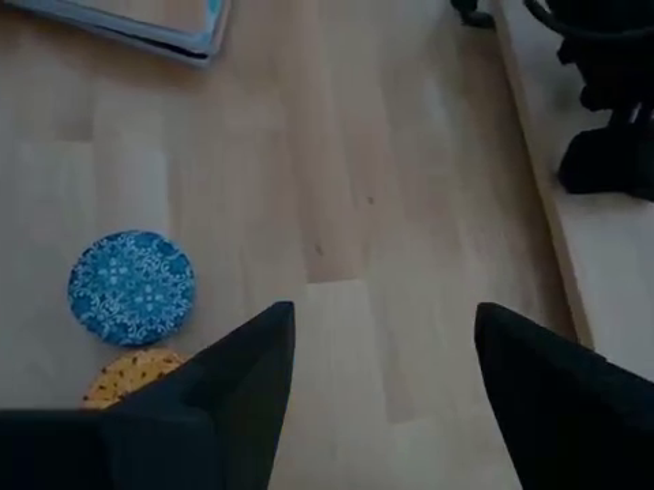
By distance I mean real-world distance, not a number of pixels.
**Question:** Length of the straight line joining the spot at column 566, row 82 and the spot at column 542, row 56? No need to be exact.
**Answer:** About 3 cm

**Question:** Estimate depth: the spot at column 292, row 187. No need to be exact.
**Answer:** About 32 cm

**Question:** From the viewpoint of this shot, is the spot at column 49, row 164 under 21 cm away? True or false?
**Answer:** False

**Question:** What's the distance from my viewpoint to the spot at column 314, row 264? No need to be exact.
**Answer:** About 31 cm

**Question:** Distance of the spot at column 542, row 56 from the lens? No need to be exact.
**Answer:** About 37 cm

**Question:** Does the spot at column 491, row 139 sit beyond the 96 cm mark from the camera? True or false?
**Answer:** False

**Question:** Give me the depth of the spot at column 403, row 191. No need to be exact.
**Answer:** About 35 cm

